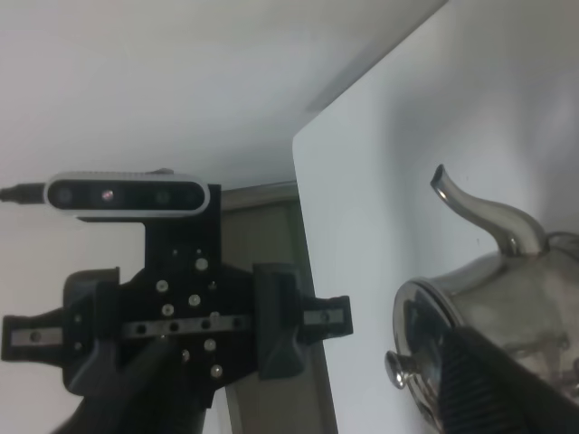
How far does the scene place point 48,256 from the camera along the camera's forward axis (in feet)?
2.91

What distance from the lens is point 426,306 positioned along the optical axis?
24.9 cm

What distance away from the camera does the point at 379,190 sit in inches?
20.34

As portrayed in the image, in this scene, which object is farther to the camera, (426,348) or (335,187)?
(335,187)

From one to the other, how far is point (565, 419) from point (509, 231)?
7.43 inches

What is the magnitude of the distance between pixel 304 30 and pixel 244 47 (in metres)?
0.05

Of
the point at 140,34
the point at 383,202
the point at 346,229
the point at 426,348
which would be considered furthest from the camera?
the point at 346,229

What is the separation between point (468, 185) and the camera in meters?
0.37

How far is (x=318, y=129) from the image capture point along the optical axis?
0.67 meters

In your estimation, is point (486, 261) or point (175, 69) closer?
point (486, 261)

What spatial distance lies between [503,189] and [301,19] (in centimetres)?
19.3

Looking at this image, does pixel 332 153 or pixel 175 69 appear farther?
pixel 332 153

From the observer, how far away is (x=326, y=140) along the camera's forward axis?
650 millimetres

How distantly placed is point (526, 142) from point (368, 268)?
0.905 feet

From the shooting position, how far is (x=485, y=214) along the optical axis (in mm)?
253

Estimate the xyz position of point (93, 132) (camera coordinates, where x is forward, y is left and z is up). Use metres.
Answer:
(0.596, 0.211, 0.096)

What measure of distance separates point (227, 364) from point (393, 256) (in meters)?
0.29

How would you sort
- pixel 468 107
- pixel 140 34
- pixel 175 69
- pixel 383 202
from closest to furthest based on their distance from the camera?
1. pixel 468 107
2. pixel 140 34
3. pixel 175 69
4. pixel 383 202

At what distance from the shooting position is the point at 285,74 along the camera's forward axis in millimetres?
513

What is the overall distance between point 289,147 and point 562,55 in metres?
0.55

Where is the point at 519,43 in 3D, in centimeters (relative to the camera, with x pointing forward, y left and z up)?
(31.0, -13.0, 9.9)

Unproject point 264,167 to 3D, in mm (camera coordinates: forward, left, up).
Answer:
(917, 39, 89)

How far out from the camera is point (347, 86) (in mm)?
573
